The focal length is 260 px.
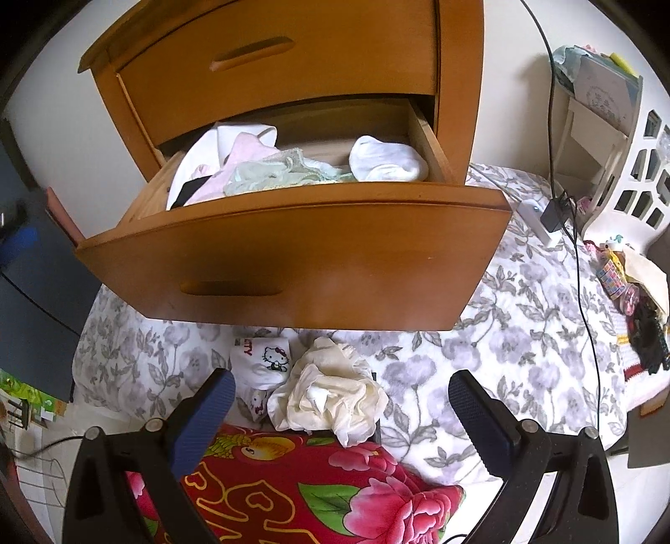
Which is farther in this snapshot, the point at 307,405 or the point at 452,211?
the point at 307,405

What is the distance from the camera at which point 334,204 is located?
117 mm

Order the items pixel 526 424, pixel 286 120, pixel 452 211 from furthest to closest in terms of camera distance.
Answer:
pixel 286 120 → pixel 452 211 → pixel 526 424

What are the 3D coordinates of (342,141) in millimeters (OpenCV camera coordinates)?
(5, -234, 342)

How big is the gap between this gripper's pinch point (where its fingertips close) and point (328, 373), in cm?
16.2

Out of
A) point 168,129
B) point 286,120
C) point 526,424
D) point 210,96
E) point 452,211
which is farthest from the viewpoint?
point 286,120

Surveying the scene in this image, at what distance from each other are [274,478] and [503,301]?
1.295 feet

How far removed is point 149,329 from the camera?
0.41 meters

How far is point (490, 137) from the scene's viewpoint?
492mm

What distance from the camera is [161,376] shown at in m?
0.36

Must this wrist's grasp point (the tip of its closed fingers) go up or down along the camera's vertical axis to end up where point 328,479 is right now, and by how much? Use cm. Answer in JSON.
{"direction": "down", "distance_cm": 10.8}

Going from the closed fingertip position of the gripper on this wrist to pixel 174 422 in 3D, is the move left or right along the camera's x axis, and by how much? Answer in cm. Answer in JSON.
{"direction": "left", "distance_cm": 5.9}

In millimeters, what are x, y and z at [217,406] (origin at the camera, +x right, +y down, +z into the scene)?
(-51, 46, 91)

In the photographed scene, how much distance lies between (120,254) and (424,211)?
233 mm

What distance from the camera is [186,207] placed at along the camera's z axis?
0.443 feet

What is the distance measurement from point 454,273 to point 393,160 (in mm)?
145

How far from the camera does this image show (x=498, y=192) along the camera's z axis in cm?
10.8

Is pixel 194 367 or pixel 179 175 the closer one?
pixel 179 175

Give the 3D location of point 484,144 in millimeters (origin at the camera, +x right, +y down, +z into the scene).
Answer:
(383, -398, 513)

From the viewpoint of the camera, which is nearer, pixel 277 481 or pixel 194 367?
pixel 277 481

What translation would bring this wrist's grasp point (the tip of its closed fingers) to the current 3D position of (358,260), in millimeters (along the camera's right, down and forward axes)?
(10, -56, 21)

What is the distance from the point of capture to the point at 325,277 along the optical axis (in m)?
0.17

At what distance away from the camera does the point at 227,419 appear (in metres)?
0.32

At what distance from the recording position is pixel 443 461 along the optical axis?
0.26 metres

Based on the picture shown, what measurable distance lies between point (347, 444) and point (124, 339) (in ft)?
1.71

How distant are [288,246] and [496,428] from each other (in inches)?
5.32

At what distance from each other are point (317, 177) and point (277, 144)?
0.23 meters
